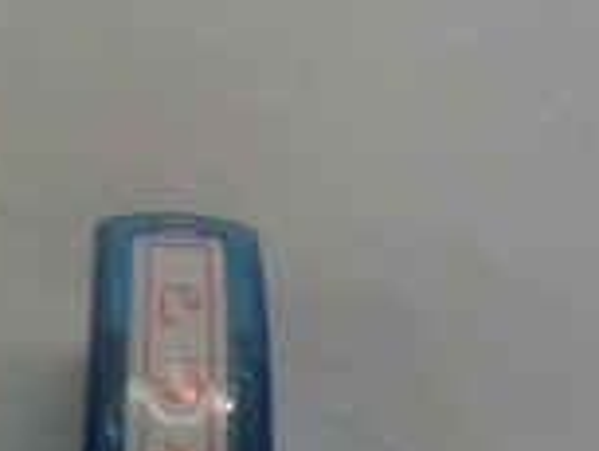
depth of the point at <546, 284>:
6.7 inches
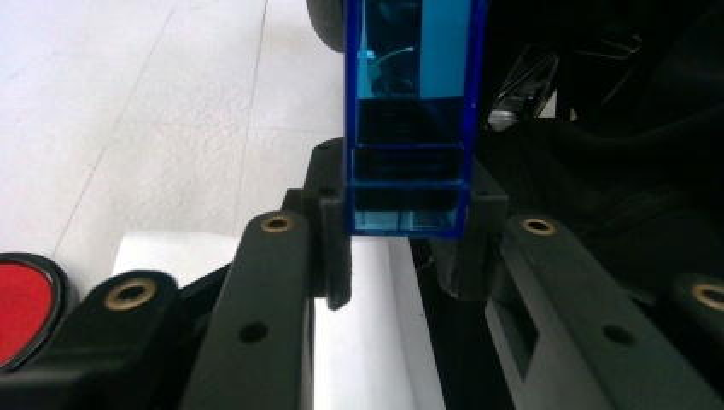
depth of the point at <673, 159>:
9.4 inches
